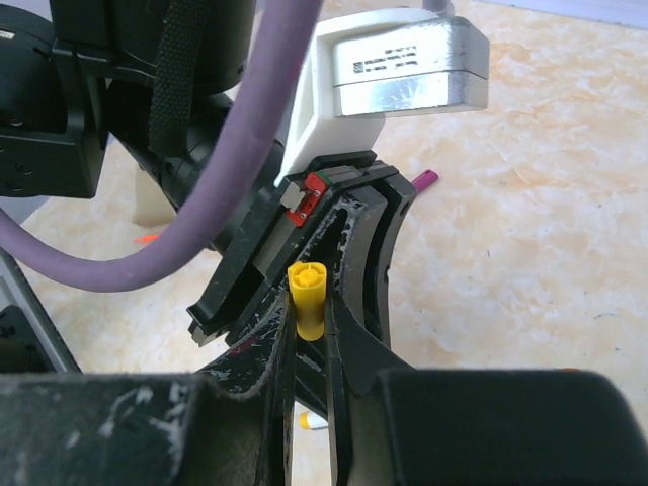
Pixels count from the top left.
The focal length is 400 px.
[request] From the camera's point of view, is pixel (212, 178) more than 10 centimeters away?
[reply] no
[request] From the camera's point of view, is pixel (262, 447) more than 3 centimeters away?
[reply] yes
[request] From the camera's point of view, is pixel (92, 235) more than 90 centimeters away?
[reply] no
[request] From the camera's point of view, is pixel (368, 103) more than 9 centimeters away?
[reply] yes
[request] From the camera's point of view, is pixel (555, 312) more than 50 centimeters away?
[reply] no
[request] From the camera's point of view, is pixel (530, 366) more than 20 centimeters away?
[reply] yes
